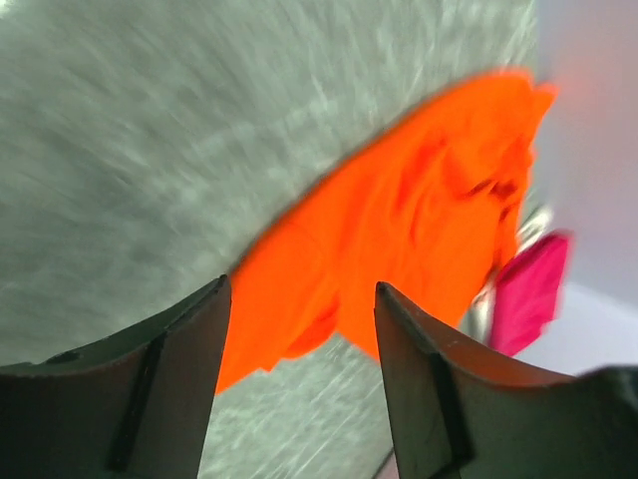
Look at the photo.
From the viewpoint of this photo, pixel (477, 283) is 25.3 in away.
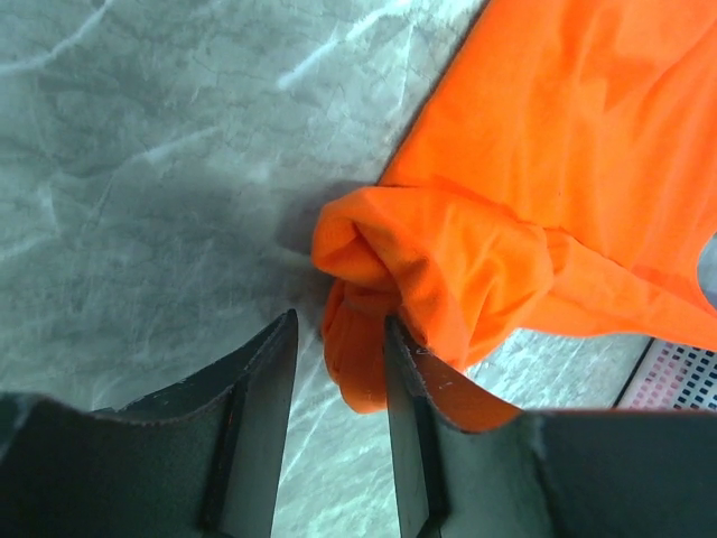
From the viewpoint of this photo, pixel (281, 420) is 4.8 in away.
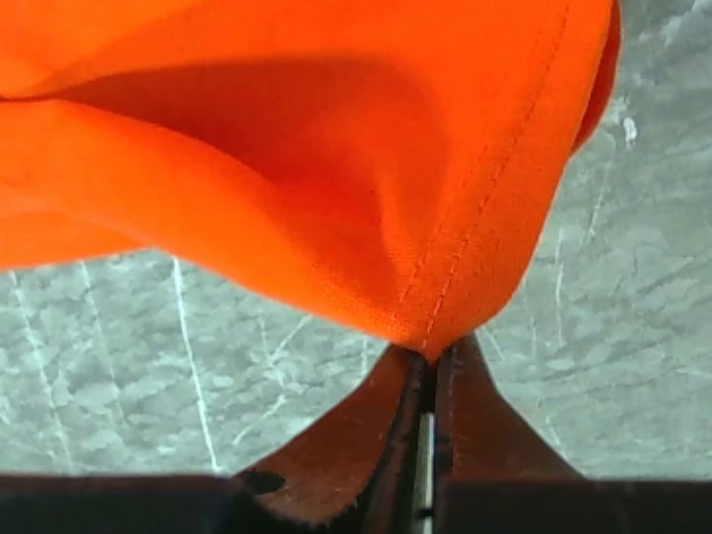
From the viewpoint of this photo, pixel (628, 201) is 9.1 in away.
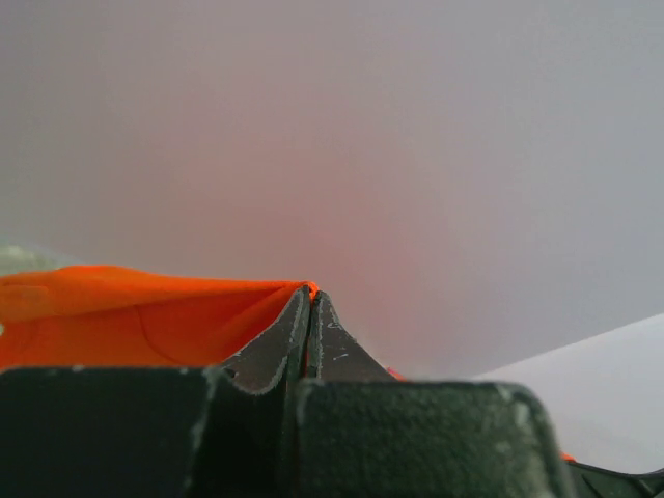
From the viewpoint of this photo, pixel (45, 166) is 17.6 in away.
